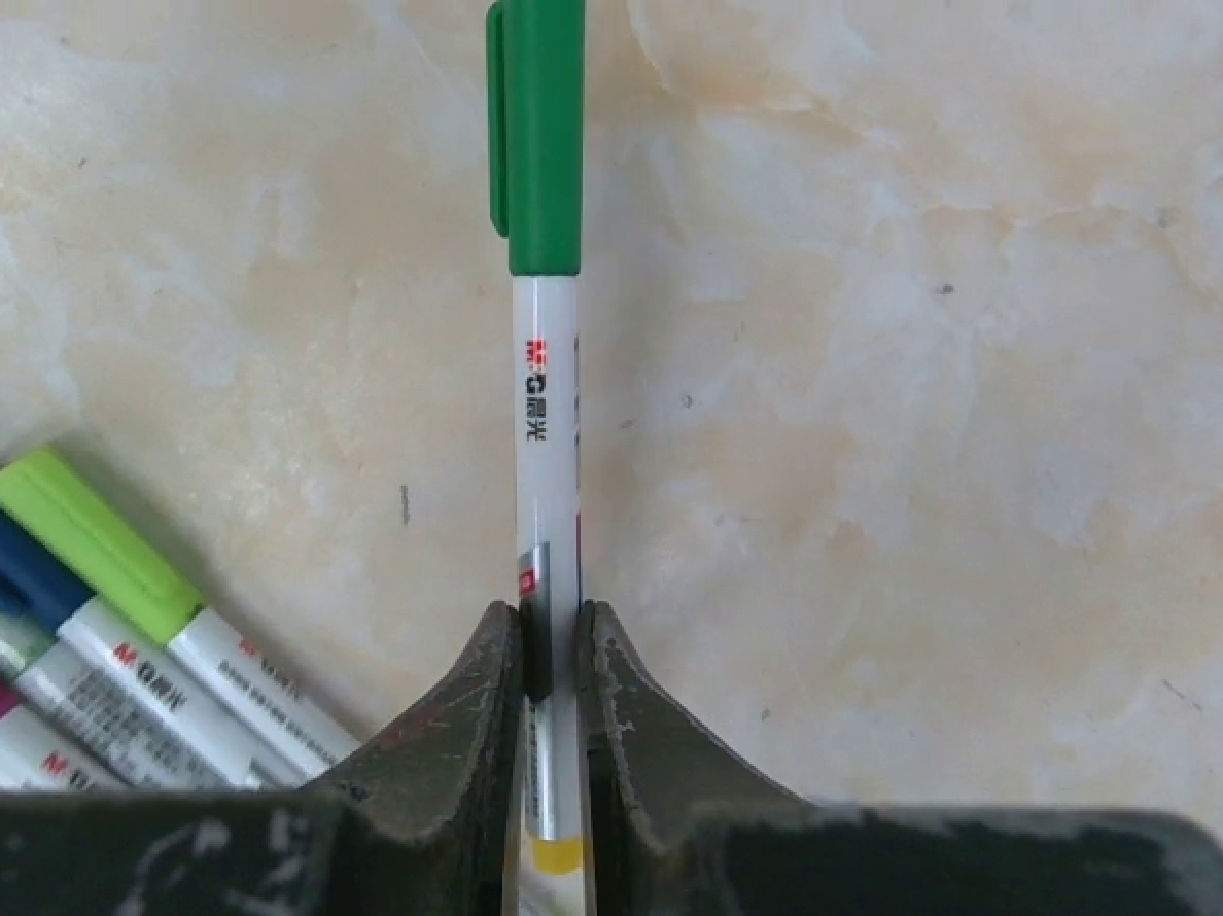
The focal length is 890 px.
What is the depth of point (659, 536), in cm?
17.2
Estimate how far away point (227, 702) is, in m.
0.160
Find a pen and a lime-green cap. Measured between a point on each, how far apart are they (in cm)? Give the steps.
Pen: at (546, 503), depth ≈ 13.7 cm
Lime-green cap: at (38, 488), depth ≈ 14.7 cm
Difference in the image plane ≈ 8.5 cm
Depth difference = 14.7 − 13.7 = 1.0 cm
Total distance = √(difference in the image plane² + depth difference²) = √(8.5² + 1.0²) = 8.6 cm
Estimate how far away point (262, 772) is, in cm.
16.3
